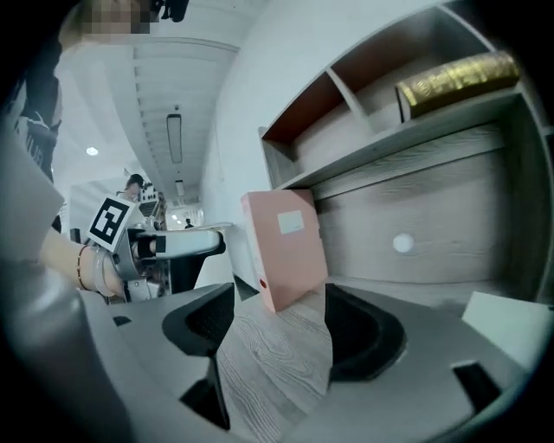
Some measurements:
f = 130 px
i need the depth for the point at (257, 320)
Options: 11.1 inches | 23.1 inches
11.1 inches
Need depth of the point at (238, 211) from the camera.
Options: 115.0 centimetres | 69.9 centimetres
115.0 centimetres
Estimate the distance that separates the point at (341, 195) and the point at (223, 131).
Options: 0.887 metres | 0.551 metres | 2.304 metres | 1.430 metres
1.430 metres
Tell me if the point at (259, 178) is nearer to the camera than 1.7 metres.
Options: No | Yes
Yes
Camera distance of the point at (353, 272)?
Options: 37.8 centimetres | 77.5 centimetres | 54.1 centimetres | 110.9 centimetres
37.8 centimetres
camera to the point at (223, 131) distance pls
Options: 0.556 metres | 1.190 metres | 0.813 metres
1.190 metres
